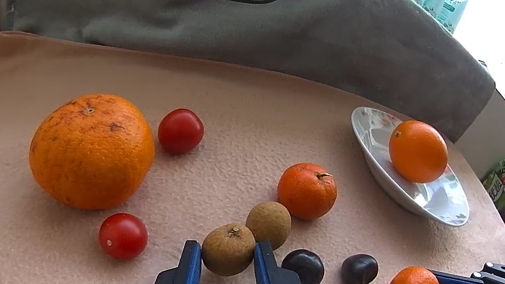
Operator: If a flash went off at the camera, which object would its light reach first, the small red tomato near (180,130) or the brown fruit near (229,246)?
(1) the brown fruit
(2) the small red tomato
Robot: 1
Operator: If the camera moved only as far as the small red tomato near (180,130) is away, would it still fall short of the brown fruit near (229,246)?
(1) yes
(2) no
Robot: 2
